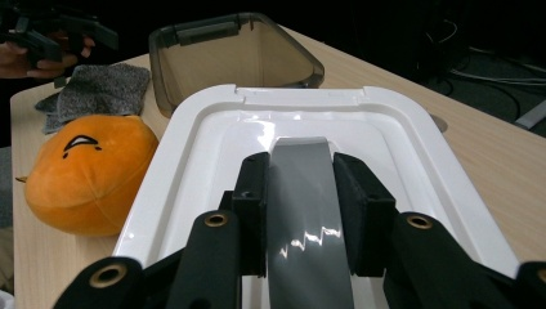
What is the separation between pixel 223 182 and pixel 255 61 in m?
0.351

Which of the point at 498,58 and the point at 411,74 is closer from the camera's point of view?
the point at 411,74

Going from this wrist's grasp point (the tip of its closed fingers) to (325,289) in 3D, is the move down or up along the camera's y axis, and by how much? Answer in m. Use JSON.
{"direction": "down", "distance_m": 0.027}

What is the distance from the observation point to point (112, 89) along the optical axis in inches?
18.83

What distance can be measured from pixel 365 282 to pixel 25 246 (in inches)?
14.33

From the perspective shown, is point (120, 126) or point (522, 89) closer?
point (120, 126)

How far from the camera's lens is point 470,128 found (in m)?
0.400

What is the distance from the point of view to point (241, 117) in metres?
0.188

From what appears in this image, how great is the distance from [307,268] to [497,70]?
2353mm

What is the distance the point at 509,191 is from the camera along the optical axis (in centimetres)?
31.8

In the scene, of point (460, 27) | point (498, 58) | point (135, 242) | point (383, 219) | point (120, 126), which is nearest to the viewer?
point (383, 219)

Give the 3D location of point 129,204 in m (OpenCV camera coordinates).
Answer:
(-0.133, 0.046, 0.259)

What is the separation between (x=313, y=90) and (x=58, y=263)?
0.302 metres

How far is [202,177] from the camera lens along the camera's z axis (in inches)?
5.83

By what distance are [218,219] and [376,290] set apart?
0.062 meters

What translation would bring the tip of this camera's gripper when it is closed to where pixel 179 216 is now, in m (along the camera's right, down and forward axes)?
(-0.049, 0.021, 0.010)

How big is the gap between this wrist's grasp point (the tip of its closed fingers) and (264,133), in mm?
71

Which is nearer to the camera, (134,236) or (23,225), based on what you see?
(134,236)

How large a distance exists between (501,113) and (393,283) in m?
1.867

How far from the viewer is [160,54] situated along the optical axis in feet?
1.105

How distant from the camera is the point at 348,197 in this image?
81 millimetres

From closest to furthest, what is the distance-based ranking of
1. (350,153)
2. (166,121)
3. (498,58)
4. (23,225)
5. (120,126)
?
(350,153) < (120,126) < (23,225) < (166,121) < (498,58)

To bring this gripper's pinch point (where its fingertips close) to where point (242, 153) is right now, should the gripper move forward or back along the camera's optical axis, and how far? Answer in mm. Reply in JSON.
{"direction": "forward", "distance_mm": 54}

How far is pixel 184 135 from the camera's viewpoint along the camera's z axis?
166 mm

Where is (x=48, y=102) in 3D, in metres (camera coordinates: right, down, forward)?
(-0.372, -0.086, 0.461)

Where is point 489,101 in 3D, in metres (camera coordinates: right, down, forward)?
(1.227, -0.302, 1.571)

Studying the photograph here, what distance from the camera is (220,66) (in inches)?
17.63
